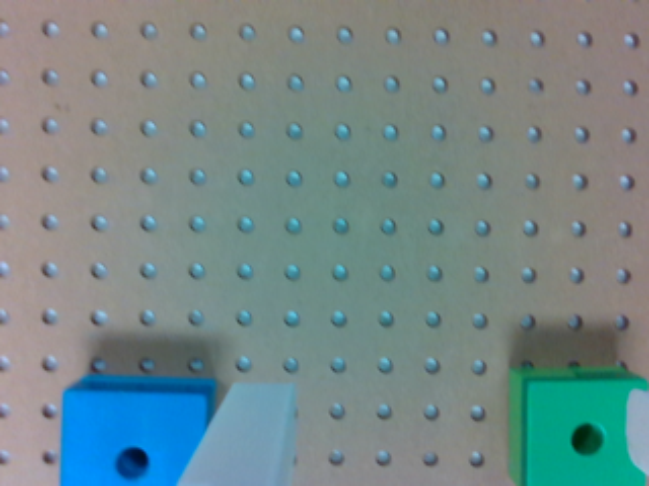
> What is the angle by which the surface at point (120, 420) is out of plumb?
89°.
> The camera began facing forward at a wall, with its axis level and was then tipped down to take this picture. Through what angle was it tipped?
87°.
